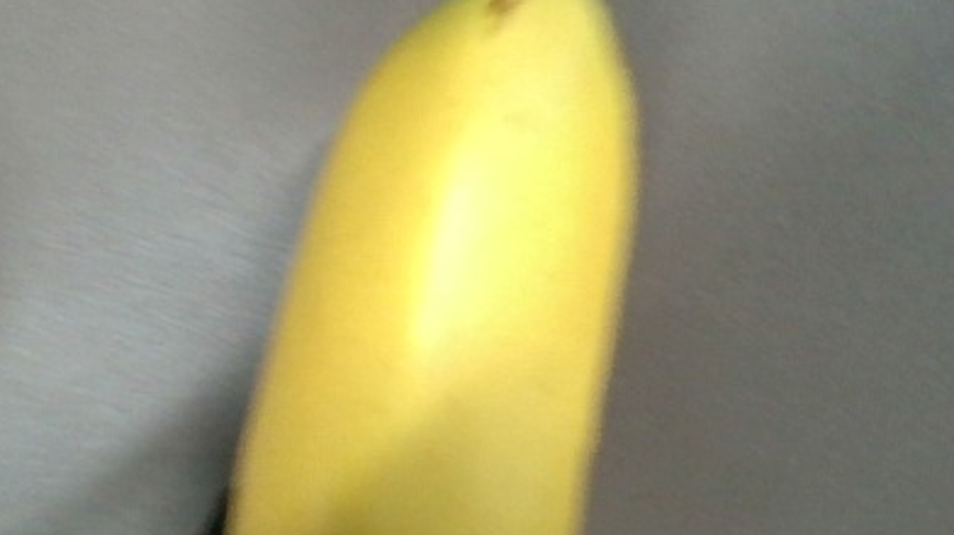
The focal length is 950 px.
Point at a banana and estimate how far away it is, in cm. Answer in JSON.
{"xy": [422, 426], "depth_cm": 10.3}
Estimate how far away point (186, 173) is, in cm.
15.9
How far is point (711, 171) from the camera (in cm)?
15.7
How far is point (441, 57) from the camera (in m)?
0.111
